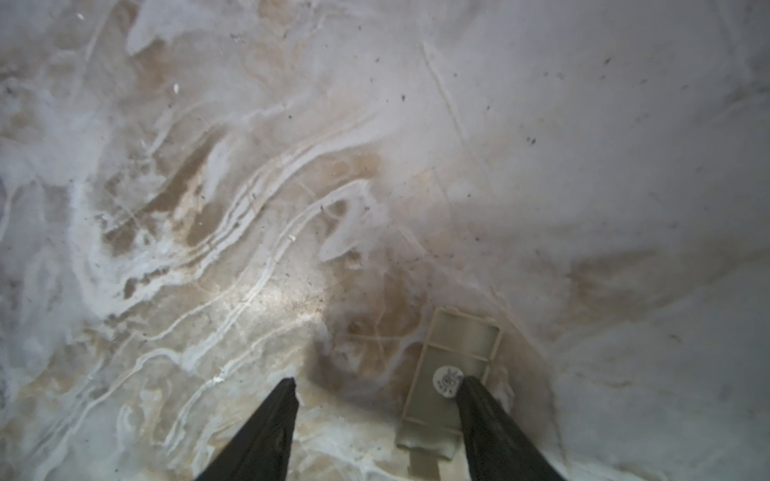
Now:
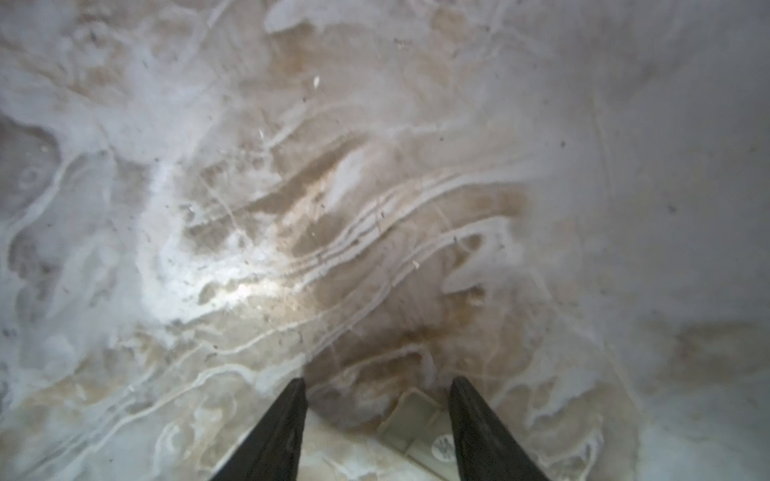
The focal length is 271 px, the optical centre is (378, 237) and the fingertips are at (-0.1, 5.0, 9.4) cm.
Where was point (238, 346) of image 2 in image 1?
[162, 332]
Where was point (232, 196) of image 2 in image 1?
[131, 201]
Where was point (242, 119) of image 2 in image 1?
[126, 133]
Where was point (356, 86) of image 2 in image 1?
[208, 85]
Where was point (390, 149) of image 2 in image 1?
[248, 135]
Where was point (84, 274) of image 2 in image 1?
[39, 285]
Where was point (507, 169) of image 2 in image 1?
[355, 133]
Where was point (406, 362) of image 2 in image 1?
[303, 331]
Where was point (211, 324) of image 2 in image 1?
[138, 315]
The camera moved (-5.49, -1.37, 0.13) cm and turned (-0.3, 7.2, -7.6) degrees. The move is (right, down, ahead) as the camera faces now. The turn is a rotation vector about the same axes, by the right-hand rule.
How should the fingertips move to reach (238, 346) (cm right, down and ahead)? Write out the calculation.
In image 1: (162, 332)
Lens distortion: small
Without the rotation = (162, 332) rotated by (0.3, -7.2, 7.6) degrees = (88, 307)
Parallax in x = 88 - 238 = -150 px
Pixels from centre = 88 - 378 = -290 px
Depth = (focal length · move right - pixels from centre · move ahead) / parallax = (271 · (-5.49) - (-290) · 0.13) / (-150) = (-1487.79 - (-37.7)) / (-150) = -1450.09 / (-150) = 9.7 cm
Right of the camera ≈ -5.0 cm
Down from the camera ≈ 3.7 cm
From the fingertips = (right, down, depth) - fingertips = (-5.0, 3.7, 9.7) - (-0.1, 5.0, 9.4) = (-4.9, -1.3, 0.3) cm
Between the fingers? maybe
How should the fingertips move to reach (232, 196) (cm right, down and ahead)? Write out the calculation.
In image 1: (131, 201)
Lens distortion: small
Without the rotation = (131, 201) rotated by (0.3, -7.2, 7.6) degrees = (68, 155)
Parallax in x = 68 - 232 = -164 px
Pixels from centre = 68 - 378 = -310 px
Depth = (focal length · move right - pixels from centre · move ahead) / parallax = (271 · (-5.49) - (-310) · 0.13) / (-164) = (-1487.79 - (-40.3)) / (-164) = -1447.49 / (-164) = 8.8 cm
Right of the camera = (x - centre x) · depth / focal length = (232 - 378) · 8.8 / 271 = -4.7 cm
Down from the camera = (y - centre y) · depth / focal length = (196 - 237) · 8.8 / 271 = -1.3 cm
From the fingertips = (right, down, depth) - fingertips = (-4.7, -1.3, 8.8) - (-0.1, 5.0, 9.4) = (-4.6, -6.3, -0.6) cm
Between the fingers? no
